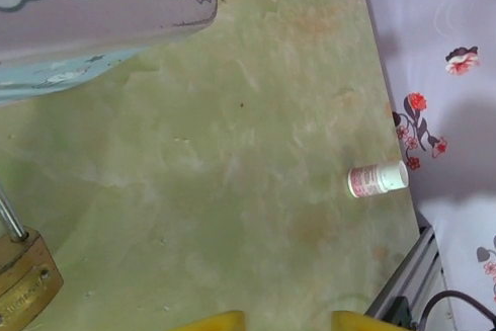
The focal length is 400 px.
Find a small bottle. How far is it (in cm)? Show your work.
Position in the image: (385, 176)
Edges: (348, 184), (407, 173)
Size in the image = √((407 - 348)² + (184 - 173)²) = 60 px
Actual size ≈ 5.5 cm
Distance from the camera = focal length · actual size / size in the image = 400 · 5.5 / 60 = 36.7 cm
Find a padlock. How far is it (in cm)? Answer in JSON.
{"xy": [11, 279], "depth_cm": 11.6}
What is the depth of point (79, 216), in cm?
15.8
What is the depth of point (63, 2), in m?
0.087
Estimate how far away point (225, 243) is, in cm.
22.7
